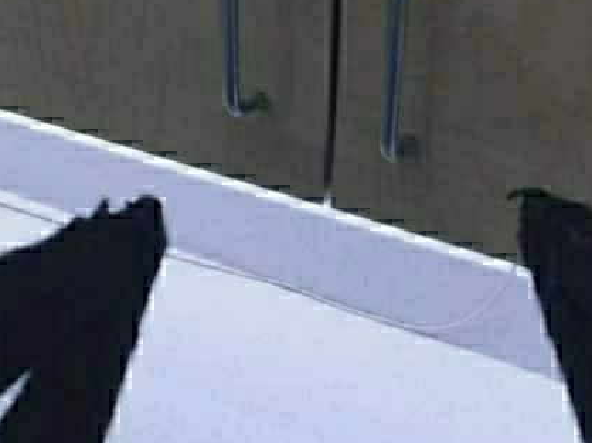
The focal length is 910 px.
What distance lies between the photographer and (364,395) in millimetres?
703

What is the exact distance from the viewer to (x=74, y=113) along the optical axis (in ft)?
1.49

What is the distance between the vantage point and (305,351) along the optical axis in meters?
0.75

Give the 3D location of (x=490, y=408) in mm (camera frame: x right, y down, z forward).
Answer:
(148, 143, 695)

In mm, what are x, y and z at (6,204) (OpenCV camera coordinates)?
(-275, -17, 891)

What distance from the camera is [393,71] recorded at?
358 millimetres

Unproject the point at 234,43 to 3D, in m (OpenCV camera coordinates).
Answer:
(-0.026, -0.075, 0.381)

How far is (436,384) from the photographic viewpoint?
69.6 cm

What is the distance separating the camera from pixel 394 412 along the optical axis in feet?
2.27

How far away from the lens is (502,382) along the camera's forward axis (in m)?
0.70

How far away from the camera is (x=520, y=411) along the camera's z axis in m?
0.70

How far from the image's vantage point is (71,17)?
434mm
